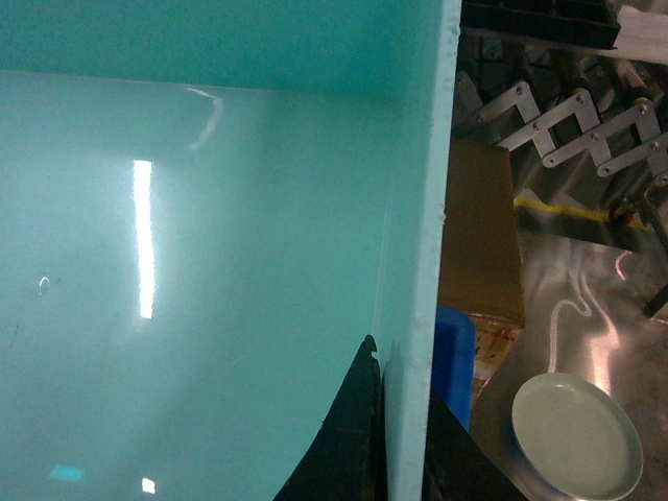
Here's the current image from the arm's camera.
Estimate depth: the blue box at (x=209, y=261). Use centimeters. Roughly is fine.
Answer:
~17 cm
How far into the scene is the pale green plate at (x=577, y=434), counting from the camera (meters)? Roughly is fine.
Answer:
~0.67 m
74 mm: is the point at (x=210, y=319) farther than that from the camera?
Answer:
yes
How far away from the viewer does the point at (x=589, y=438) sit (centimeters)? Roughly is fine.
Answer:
~67 cm
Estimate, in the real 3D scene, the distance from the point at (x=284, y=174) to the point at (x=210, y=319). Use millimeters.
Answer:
~67 mm
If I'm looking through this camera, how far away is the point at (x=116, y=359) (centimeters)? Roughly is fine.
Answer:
~17 cm
